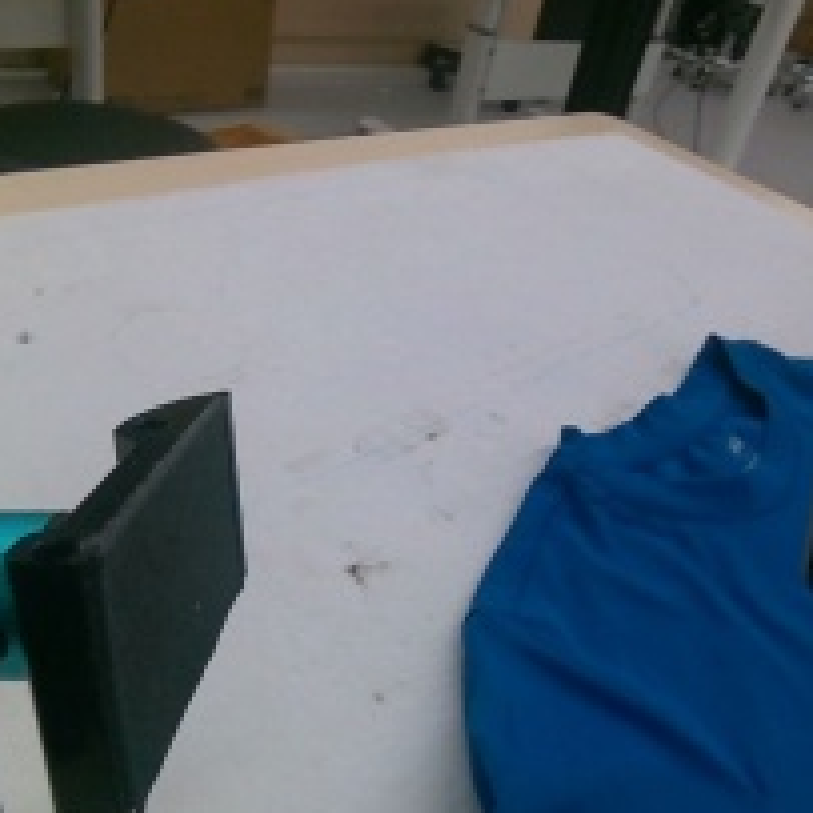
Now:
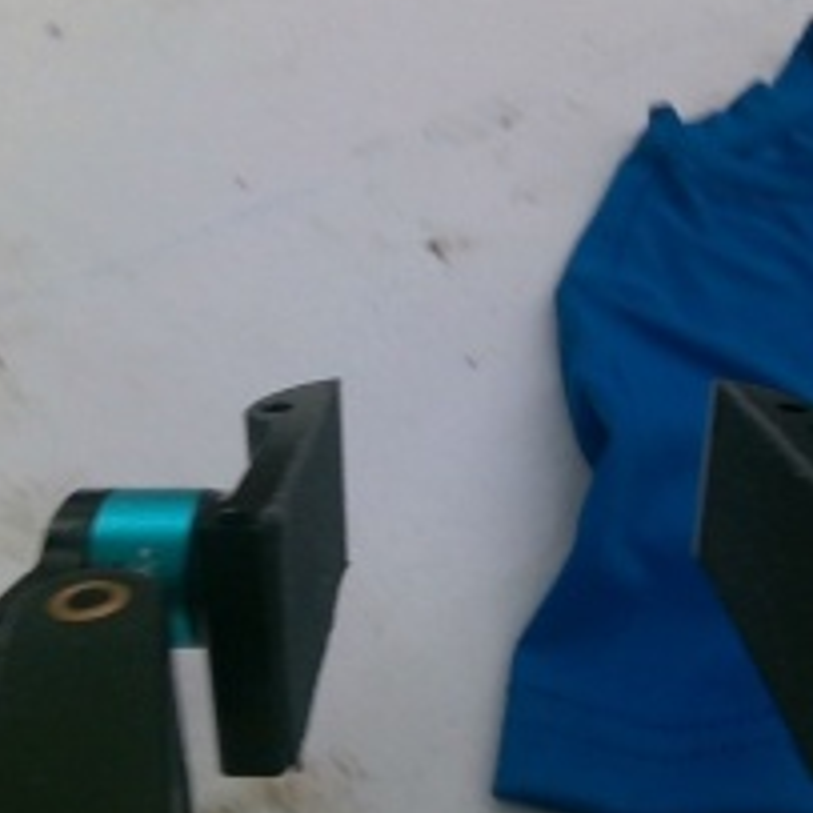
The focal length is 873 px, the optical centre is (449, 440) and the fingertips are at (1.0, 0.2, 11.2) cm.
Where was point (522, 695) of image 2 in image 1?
out of view
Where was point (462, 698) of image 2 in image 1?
out of view
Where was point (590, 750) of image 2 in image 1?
out of view
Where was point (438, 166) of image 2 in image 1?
[365, 481]
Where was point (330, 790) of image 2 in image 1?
out of view
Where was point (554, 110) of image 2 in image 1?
[476, 421]
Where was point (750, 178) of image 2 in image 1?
[649, 497]
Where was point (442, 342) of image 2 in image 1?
[354, 674]
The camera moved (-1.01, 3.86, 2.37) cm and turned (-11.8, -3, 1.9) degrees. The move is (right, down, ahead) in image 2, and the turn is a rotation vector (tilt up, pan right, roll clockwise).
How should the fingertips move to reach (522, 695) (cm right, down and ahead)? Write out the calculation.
In image 1: out of view, so can't triangulate
Estimated depth ≈ 15.8 cm
Right of the camera = (x − centre x) × depth / focal length = (522 − 449) × 15.8 / 873 = 1.3 cm
Down from the camera = (y − centre y) × depth / focal length = (695 − 440) × 15.8 / 873 = 4.6 cm
Offset = (right, down, depth) − fingertips = (1.3, 4.6, 15.8) − (1.0, 0.2, 11.2) = (0.3, 4.4, 4.6) cm
Between the fingers? no
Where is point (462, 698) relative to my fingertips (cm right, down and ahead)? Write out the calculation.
In image 1: out of view, so can't triangulate
Estimated depth ≈ 15.7 cm
Right of the camera = (x − centre x) × depth / focal length = (462 − 449) × 15.7 / 873 = 0.2 cm
Down from the camera = (y − centre y) × depth / focal length = (698 − 440) × 15.7 / 873 = 4.6 cm
Offset = (right, down, depth) − fingertips = (0.2, 4.6, 15.7) − (1.0, 0.2, 11.2) = (-0.8, 4.4, 4.5) cm
Between the fingers? no
